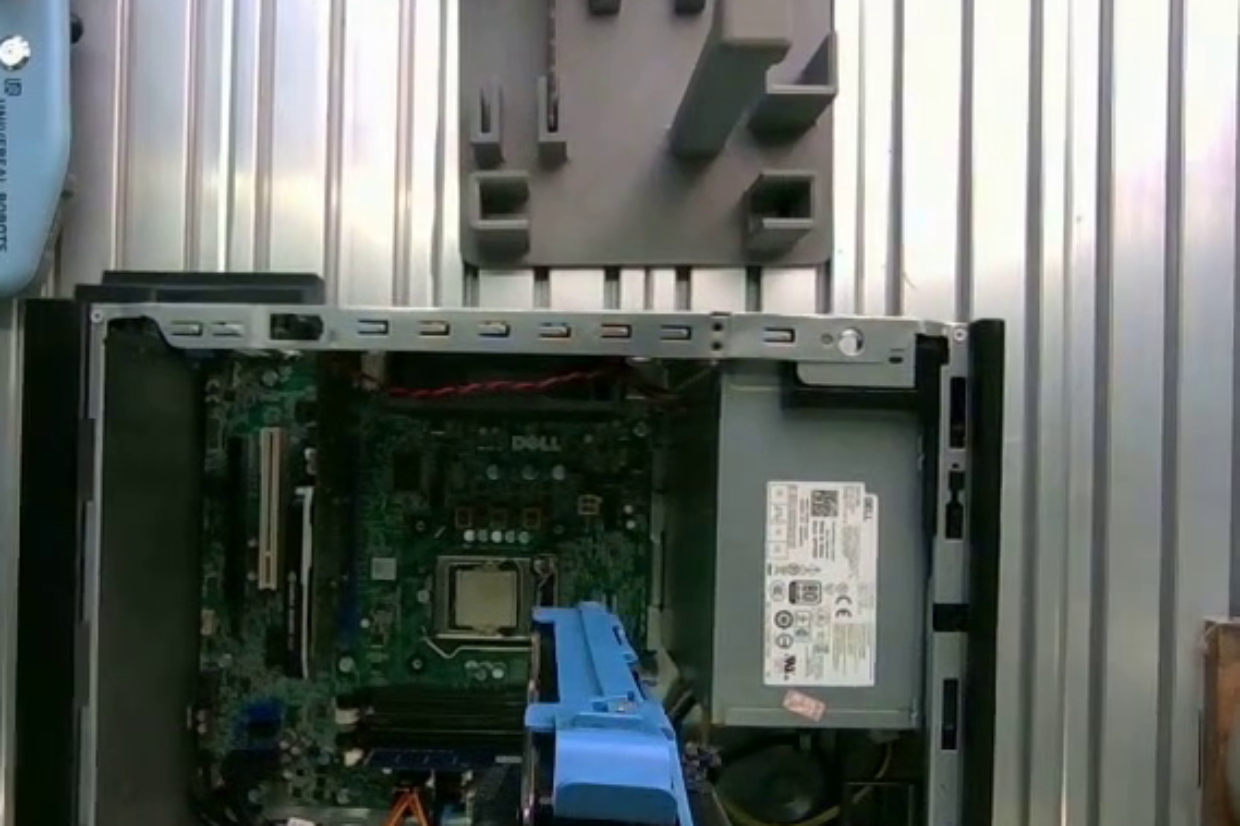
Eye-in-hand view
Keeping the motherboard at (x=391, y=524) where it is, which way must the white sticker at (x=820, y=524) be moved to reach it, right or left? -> Left.
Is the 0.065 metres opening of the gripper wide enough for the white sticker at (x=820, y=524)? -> Yes.
